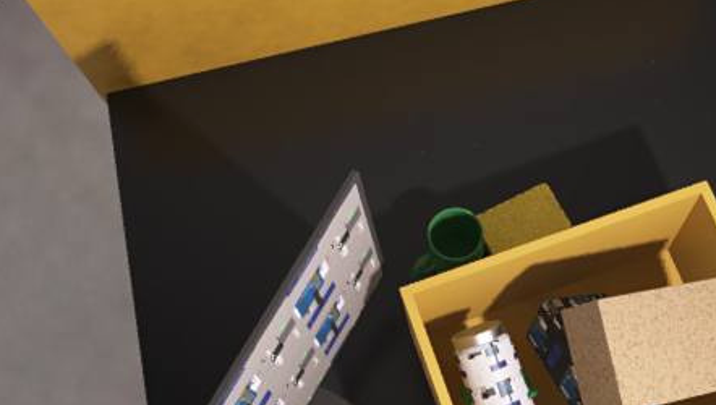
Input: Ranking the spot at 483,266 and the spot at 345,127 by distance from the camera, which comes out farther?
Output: spot at 345,127
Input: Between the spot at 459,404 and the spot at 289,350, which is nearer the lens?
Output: spot at 289,350
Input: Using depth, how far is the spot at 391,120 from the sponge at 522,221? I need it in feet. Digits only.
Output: 0.8
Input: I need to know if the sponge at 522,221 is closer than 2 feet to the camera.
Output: Nope
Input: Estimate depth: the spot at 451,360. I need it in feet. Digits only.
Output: 4.4
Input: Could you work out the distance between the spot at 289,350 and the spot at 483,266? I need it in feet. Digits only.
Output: 0.8
